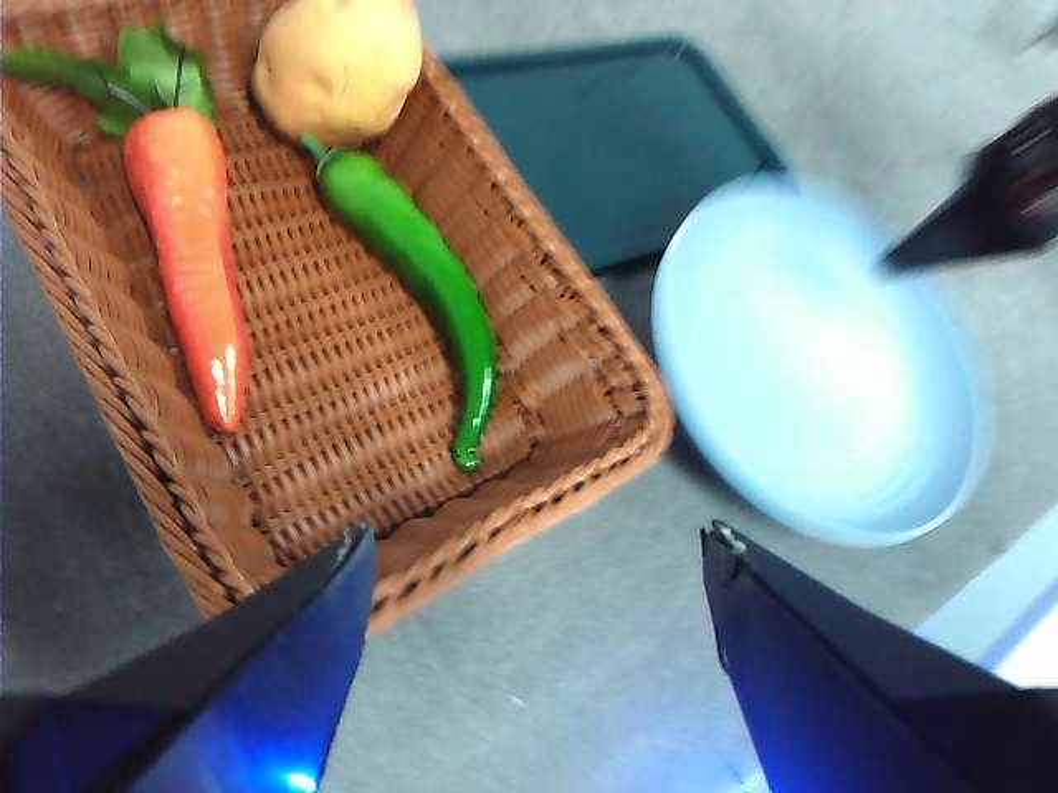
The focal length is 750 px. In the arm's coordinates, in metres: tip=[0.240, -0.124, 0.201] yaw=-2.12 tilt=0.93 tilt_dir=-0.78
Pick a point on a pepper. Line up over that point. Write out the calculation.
Pepper: at (415, 266)
Going straight down, the gripper lands at: (397, 712)
Error right in the image ≈ -0.015 m (measured parallel to the ground, though from here the point appears right of the landing spot)
Error up in the image ≈ 0.180 m
Image right, in the arm's axes = (cos(yaw), sin(yaw)) = (cos(-2.12), sin(-2.12)) = (-0.522, -0.853)
Image up, in the arm's axes = (-sin(yaw), cos(yaw)) = (0.853, -0.522)
Move = error right · image right + error up · image up = -0.015 · (-0.522, -0.853) + 0.180 · (0.853, -0.522) = (0.161, -0.081) m
New position = tip + move = (0.240, -0.124) + (0.161, -0.081) = (0.401, -0.205) m
Distance to move = √(0.161² + (-0.081)²) = 0.180 m
Lined up already (within 0.02 m)? 0.180 ≥ 0.02, so no
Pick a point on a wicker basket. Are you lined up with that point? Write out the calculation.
Wicker basket: at (546, 298)
Going straight down, the gripper lands at: (397, 712)
Error right in the image ≈ 0.043 m
Error up in the image ≈ 0.168 m
Image right, in the arm's axes = (cos(yaw), sin(yaw)) = (cos(-2.12), sin(-2.12)) = (-0.522, -0.853)
Image up, in the arm's axes = (-sin(yaw), cos(yaw)) = (0.853, -0.522)
Move = error right · image right + error up · image up = 0.043 · (-0.522, -0.853) + 0.168 · (0.853, -0.522) = (0.121, -0.124) m
New position = tip + move = (0.240, -0.124) + (0.121, -0.124) = (0.361, -0.248) m
Distance to move = √(0.121² + (-0.124)²) = 0.173 m
Lined up (within 0.02 m)? 0.173 ≥ 0.02, so no
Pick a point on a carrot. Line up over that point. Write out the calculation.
Carrot: at (195, 248)
Going straight down, the gripper lands at: (397, 712)
Error right in the image ≈ -0.102 m
Error up in the image ≈ 0.160 m
Image right, in the arm's axes = (cos(yaw), sin(yaw)) = (cos(-2.12), sin(-2.12)) = (-0.522, -0.853)
Image up, in the arm's axes = (-sin(yaw), cos(yaw)) = (0.853, -0.522)
Move = error right · image right + error up · image up = -0.102 · (-0.522, -0.853) + 0.160 · (0.853, -0.522) = (0.190, 0.003) m
New position = tip + move = (0.240, -0.124) + (0.190, 0.003) = (0.430, -0.121) m
Distance to move = √(0.190² + 0.003²) = 0.190 m
Lined up already (within 0.02 m)? 0.190 ≥ 0.02, so no
